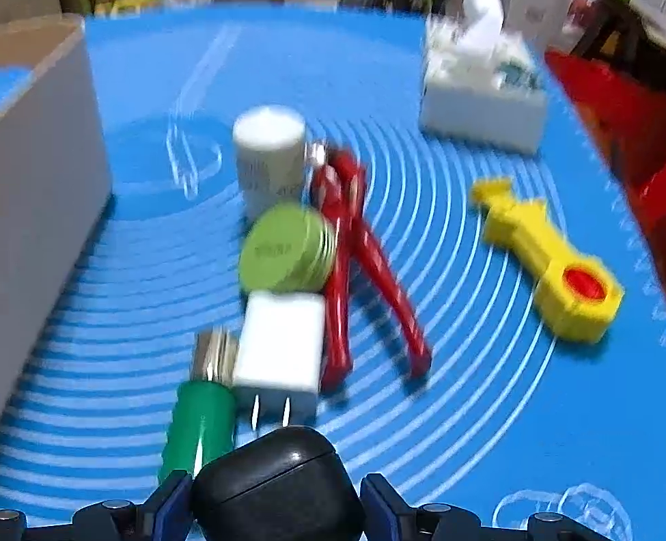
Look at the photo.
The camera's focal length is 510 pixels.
<question>Distance of the blue mat at x=487, y=381 relative to the black earbud case at x=278, y=516, in centimeters? Leave out the unit.</question>
<answer>14.0</answer>
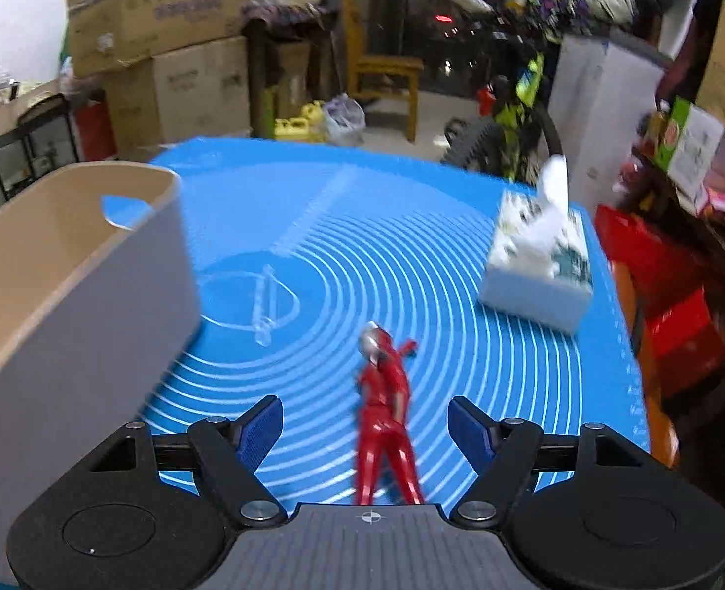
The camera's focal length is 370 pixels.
<question>Distance of the white tissue box at x=539, y=268 relative to pixel x=348, y=196, in centimeters? Leave out the unit.</question>
<answer>23.9</answer>
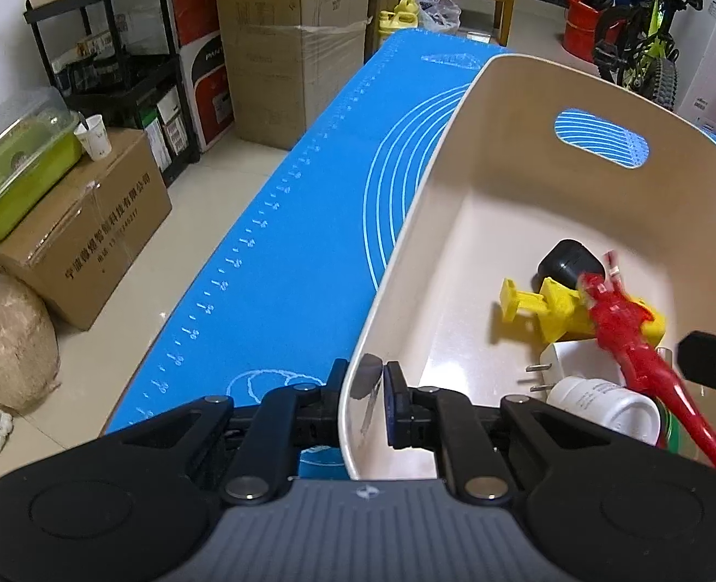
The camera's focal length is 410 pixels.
<question>Distance of the white bottle at x=603, y=407 relative to the white plug at x=570, y=361, in centimeters? Leave out the unit.</question>
<answer>5.9</answer>
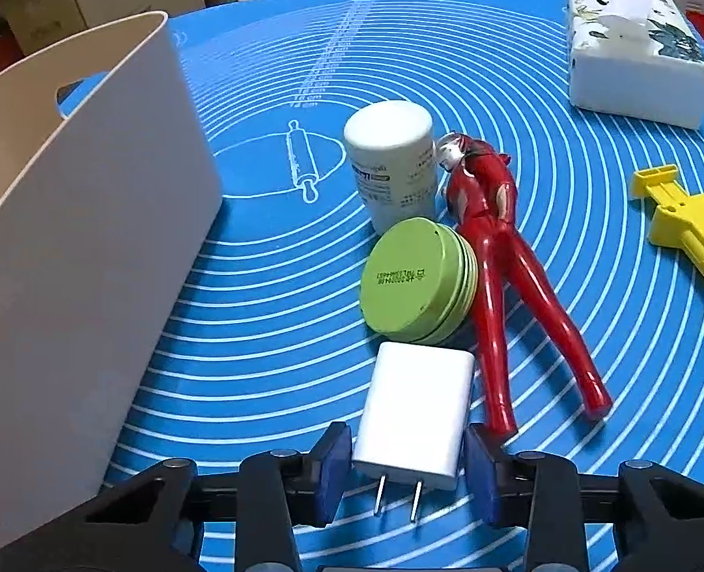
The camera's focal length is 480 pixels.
<question>Distance of the tissue box at x=637, y=61 relative to the white jar at x=393, y=159, in centimeters? Leave out the unit.</question>
<answer>17.2</answer>
